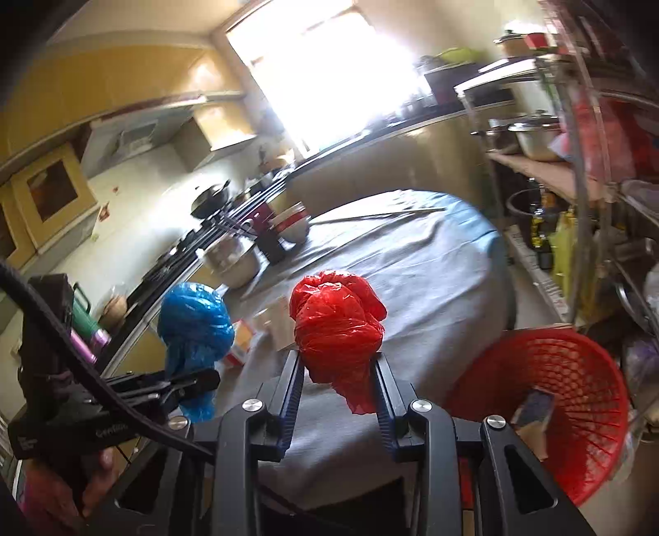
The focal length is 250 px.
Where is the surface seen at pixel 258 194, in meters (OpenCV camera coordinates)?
(-0.485, -0.615, 1.488)

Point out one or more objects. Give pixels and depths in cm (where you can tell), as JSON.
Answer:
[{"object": "red basket", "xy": [577, 371]}, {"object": "red bag", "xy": [336, 326], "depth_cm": 11.7}]

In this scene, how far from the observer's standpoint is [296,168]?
6.070 ft

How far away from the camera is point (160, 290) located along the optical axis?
76.6 centimetres

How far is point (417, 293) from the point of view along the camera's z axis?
354mm

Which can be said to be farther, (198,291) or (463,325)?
(463,325)

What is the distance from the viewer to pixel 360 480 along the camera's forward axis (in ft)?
0.708

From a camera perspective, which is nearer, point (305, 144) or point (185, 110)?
point (185, 110)

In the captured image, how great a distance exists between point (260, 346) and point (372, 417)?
0.901ft

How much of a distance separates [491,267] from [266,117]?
2360 mm

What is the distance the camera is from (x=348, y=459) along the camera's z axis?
218 millimetres

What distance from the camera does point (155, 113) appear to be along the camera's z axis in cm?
88.4

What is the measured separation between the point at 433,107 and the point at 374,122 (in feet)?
1.447

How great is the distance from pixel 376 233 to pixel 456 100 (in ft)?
4.812

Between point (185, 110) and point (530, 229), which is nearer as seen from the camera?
point (530, 229)

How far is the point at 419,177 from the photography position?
1.466 m

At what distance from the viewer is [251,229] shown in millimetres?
771

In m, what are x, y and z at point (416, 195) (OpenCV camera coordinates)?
(0.234, -0.269, 0.655)
